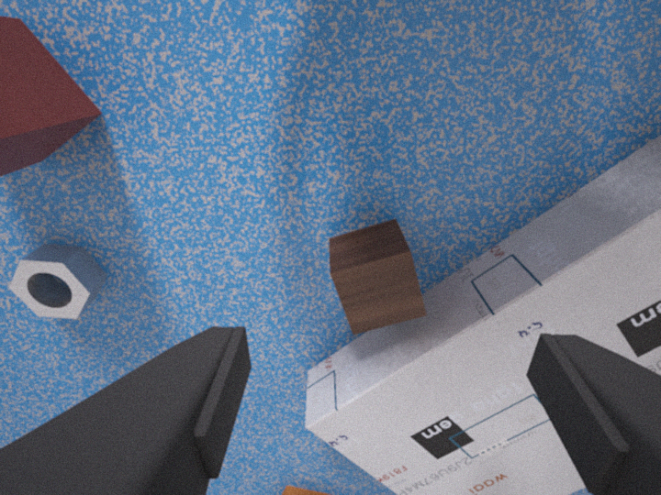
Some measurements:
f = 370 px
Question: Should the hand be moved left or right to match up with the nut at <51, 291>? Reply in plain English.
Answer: Left, judging by the image.

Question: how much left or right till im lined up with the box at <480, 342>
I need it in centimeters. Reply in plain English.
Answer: Close to 3.9 cm right.

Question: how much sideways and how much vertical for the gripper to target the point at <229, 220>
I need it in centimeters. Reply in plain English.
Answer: I'd say 5.5 cm left and 0.1 cm up.

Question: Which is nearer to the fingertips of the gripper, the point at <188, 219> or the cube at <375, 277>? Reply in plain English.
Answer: Closest is the cube at <375, 277>.

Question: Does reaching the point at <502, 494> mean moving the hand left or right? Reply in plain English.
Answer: Confirmed: right.

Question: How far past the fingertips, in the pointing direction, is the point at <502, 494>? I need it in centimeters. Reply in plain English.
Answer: Around 3.8 cm to go.

